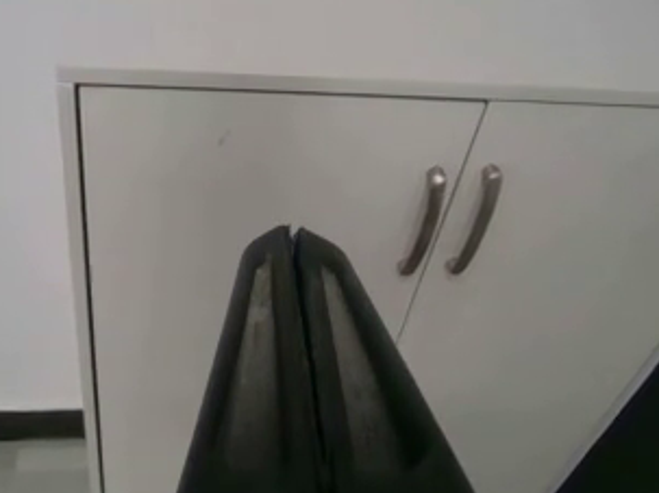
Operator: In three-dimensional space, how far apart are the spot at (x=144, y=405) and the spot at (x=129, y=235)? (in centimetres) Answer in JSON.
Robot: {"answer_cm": 19.2}
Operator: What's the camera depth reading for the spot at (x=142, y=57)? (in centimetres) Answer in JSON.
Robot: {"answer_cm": 39.1}
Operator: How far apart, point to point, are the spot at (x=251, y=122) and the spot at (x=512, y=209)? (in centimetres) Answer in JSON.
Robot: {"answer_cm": 21.0}
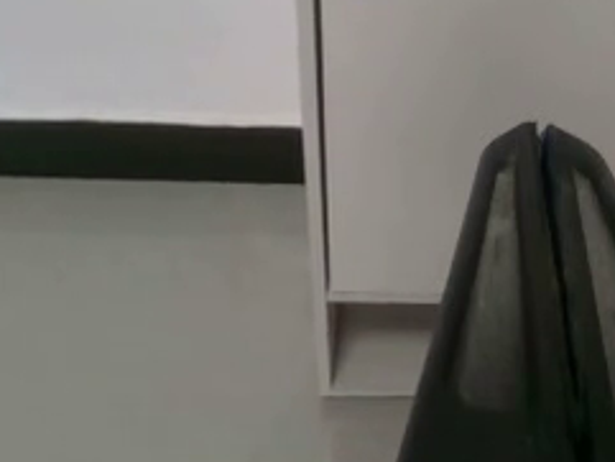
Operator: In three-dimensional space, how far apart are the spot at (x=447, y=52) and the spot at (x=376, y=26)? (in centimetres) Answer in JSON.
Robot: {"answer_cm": 4.4}
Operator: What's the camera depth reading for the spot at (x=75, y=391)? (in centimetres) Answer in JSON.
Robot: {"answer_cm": 76.9}
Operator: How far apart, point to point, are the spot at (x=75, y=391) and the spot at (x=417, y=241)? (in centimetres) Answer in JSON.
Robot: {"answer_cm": 35.7}
